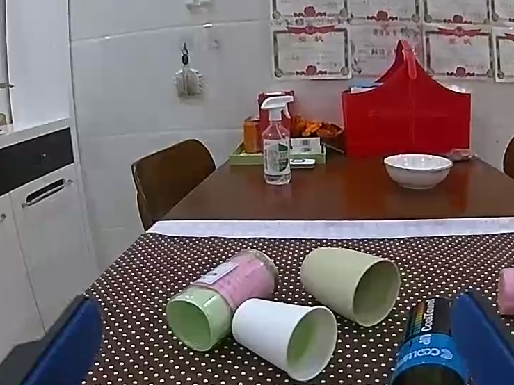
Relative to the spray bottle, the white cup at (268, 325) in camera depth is closer.
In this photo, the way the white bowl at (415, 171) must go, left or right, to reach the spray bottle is left.
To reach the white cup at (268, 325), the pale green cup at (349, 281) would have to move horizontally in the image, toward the left.
